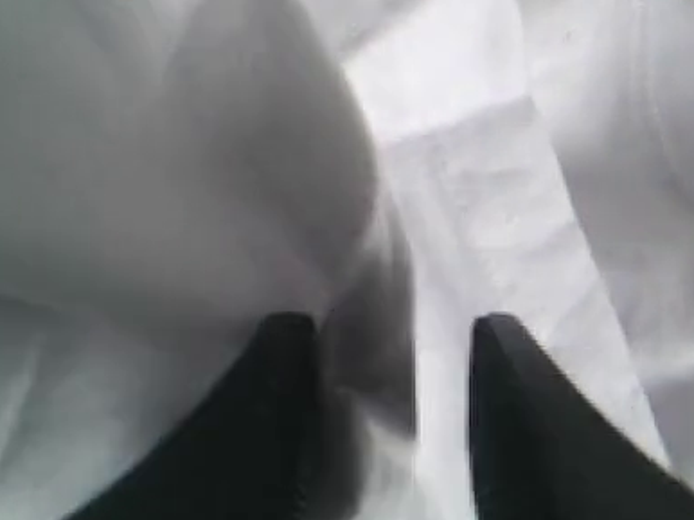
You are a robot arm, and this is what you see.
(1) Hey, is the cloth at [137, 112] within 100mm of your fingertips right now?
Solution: Yes
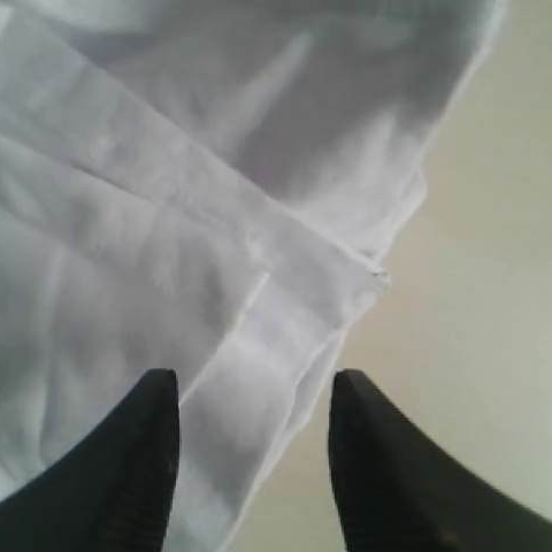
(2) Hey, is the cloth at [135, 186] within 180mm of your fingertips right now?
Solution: Yes
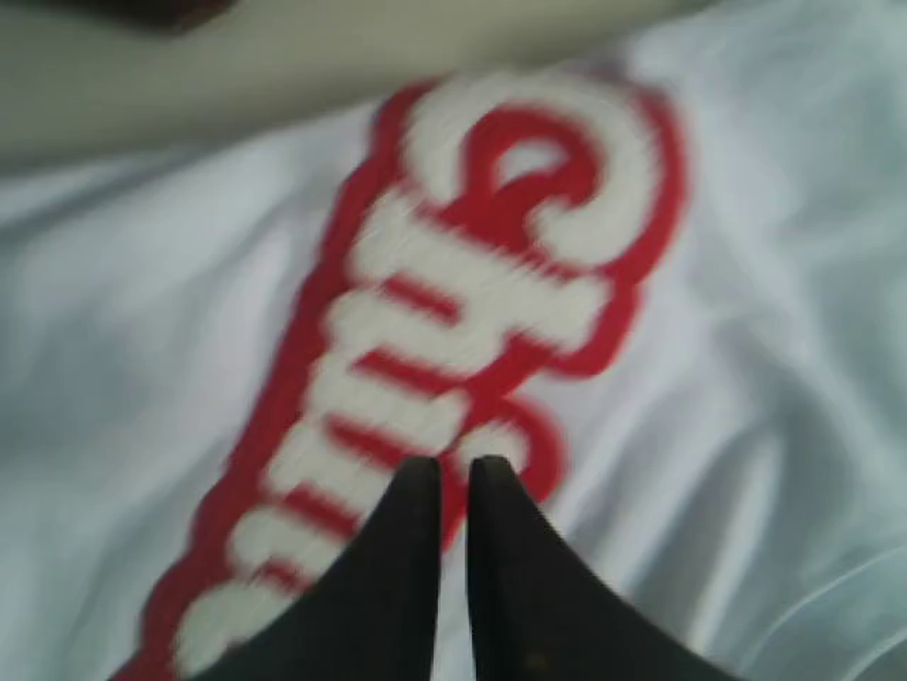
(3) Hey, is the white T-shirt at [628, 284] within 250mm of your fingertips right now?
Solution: Yes
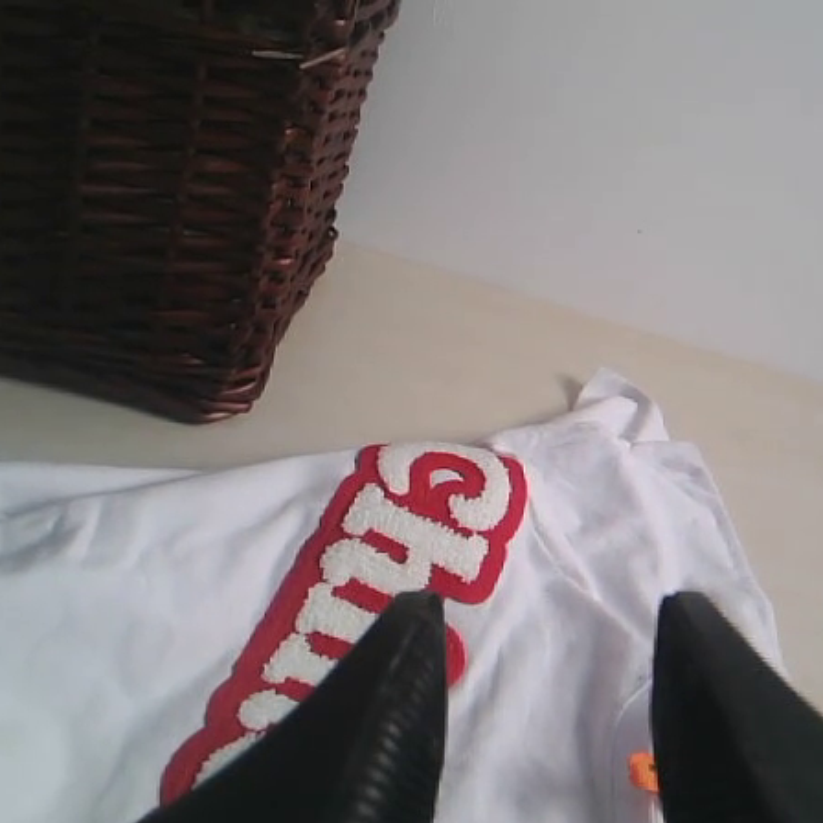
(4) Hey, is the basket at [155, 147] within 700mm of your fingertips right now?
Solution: Yes
